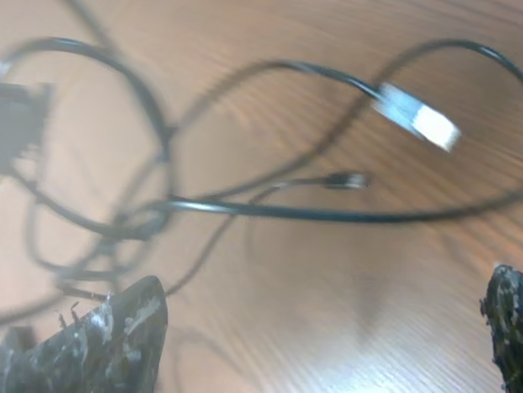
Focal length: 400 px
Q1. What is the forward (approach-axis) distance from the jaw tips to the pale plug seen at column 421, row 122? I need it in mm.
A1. 260 mm

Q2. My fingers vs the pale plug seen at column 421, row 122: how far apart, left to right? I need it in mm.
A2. 89 mm right

